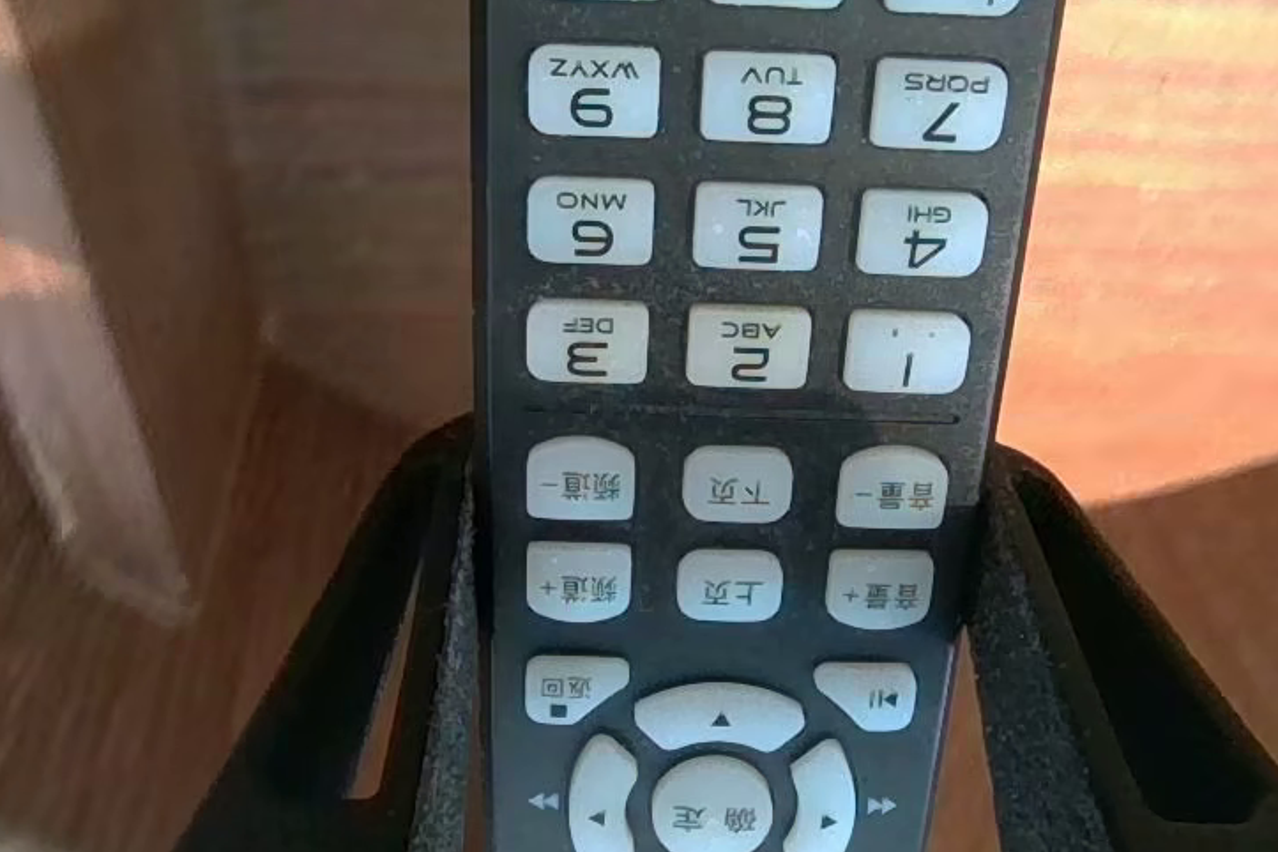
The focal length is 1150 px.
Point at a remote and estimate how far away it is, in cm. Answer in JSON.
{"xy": [764, 18], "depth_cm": 10.3}
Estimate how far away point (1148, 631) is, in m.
0.10
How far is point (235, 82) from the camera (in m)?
0.17
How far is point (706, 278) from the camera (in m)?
0.11
